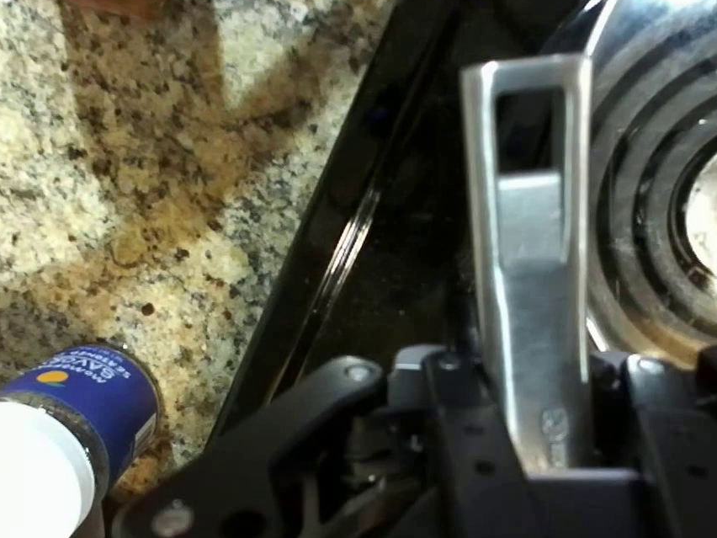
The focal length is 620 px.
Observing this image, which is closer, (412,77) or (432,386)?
(432,386)

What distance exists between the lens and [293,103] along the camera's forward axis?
279mm

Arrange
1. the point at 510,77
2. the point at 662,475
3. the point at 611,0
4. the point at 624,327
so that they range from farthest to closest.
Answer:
1. the point at 624,327
2. the point at 611,0
3. the point at 510,77
4. the point at 662,475

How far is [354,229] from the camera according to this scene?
0.752 ft

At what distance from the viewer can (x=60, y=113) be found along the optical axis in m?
0.291

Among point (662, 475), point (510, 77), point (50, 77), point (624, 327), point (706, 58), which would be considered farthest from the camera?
point (50, 77)

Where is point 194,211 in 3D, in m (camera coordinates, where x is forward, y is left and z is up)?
(0.296, 0.078, 0.027)

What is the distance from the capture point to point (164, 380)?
0.319 metres

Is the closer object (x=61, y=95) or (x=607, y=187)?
(x=607, y=187)

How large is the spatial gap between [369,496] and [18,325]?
0.877 feet

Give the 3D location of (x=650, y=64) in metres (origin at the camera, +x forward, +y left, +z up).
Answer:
(0.200, -0.094, 0.066)

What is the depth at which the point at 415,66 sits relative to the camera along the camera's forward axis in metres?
0.212

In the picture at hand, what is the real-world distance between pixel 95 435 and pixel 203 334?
0.070 metres

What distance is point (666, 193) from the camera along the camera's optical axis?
20.9 centimetres

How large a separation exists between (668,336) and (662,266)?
2.6 centimetres

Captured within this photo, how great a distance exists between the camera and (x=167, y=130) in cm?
28.8

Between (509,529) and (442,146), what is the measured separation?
0.167m

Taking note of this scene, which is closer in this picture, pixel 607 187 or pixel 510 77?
pixel 510 77

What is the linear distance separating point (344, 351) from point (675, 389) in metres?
0.146

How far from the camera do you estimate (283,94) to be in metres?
0.278

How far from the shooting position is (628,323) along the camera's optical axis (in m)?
0.220

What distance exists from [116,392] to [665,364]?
24.0cm

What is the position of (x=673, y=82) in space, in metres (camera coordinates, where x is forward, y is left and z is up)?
(0.201, -0.102, 0.061)
